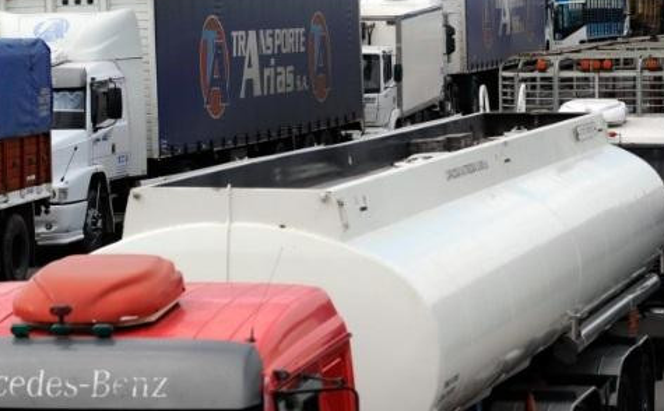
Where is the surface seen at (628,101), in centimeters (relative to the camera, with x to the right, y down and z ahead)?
(322, -113, 2180)

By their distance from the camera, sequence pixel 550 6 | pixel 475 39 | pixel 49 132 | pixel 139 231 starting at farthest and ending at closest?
pixel 550 6 → pixel 475 39 → pixel 49 132 → pixel 139 231

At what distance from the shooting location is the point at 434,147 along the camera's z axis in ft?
47.8

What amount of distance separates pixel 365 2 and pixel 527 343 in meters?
35.9

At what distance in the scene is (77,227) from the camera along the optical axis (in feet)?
88.5

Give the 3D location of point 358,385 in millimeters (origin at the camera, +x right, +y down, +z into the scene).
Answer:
(117, 788, 8852)

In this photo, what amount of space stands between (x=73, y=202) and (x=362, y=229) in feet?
58.7

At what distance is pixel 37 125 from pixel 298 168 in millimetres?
13719

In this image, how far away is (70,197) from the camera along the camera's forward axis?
26798mm

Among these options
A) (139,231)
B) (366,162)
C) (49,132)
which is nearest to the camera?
(139,231)

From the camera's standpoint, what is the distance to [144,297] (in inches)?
281

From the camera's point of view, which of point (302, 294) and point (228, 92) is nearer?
point (302, 294)

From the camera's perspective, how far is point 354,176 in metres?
12.8

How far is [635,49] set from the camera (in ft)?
80.3

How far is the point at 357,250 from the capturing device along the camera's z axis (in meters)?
8.98

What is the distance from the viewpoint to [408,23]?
43912mm

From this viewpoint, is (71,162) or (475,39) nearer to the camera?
(71,162)

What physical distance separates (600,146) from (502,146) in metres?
2.97

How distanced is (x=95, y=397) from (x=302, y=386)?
84cm

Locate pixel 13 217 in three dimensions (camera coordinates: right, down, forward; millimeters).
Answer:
(-3859, 143, 24612)

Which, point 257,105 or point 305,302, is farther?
point 257,105

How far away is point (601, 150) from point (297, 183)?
3.60 metres

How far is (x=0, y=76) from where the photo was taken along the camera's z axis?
24.6m
